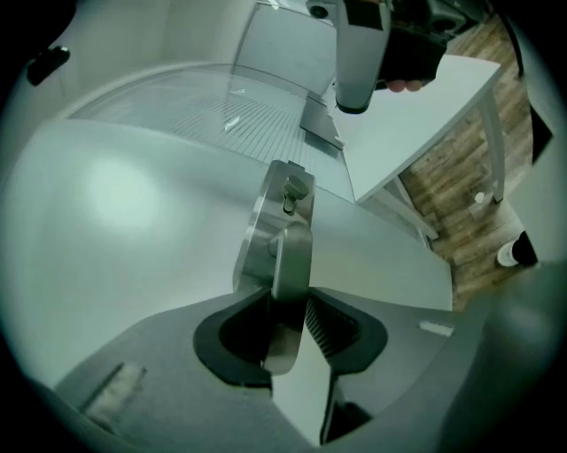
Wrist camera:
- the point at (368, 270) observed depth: 0.322 m
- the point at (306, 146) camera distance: 0.506 m
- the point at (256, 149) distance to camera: 0.373 m
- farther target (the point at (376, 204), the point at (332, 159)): the point at (332, 159)
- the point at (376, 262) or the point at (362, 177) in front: the point at (376, 262)
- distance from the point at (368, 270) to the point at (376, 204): 0.286 m
